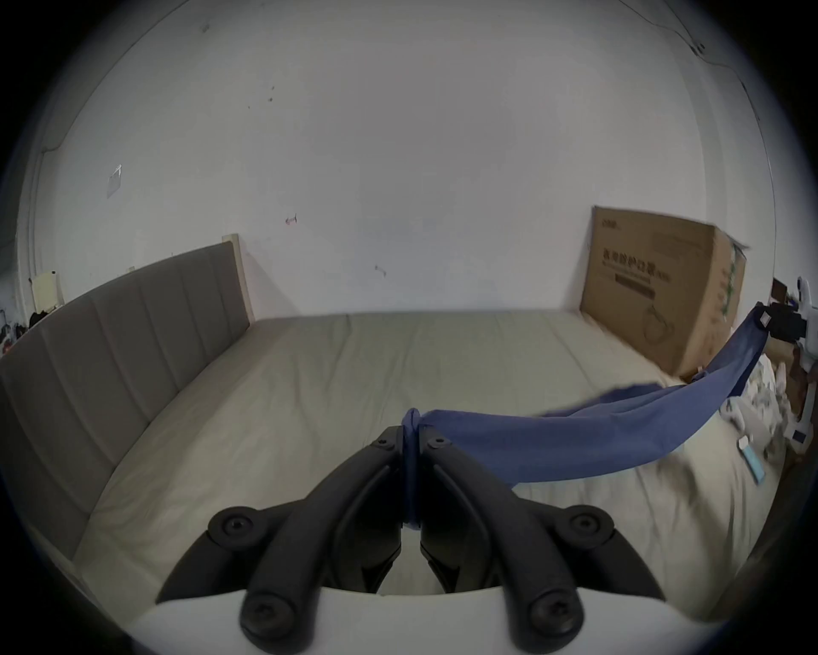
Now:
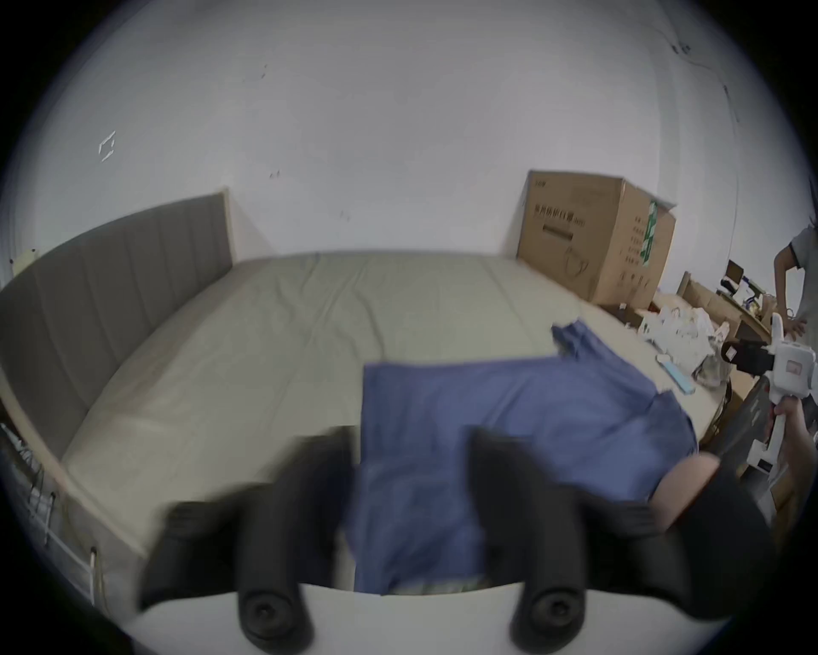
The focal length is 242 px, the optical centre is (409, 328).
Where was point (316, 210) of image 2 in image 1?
[344, 263]
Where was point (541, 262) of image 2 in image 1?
[613, 321]
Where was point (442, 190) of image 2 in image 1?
[498, 235]
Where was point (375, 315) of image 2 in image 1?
hidden
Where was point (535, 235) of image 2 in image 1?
[604, 285]
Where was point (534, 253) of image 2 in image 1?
[602, 306]
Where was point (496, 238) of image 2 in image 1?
[557, 291]
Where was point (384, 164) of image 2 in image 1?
[426, 204]
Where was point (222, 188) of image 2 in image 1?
[230, 236]
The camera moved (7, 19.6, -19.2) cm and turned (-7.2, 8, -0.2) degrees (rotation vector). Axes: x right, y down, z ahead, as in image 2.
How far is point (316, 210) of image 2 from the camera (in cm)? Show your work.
Match in image 1: (344, 263)
Lens distortion: too large to triangulate
Estimated depth ~ 99.9 cm
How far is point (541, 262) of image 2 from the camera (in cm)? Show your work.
Match in image 1: (613, 321)
Lens distortion: too large to triangulate
Estimated depth ~ 105.7 cm
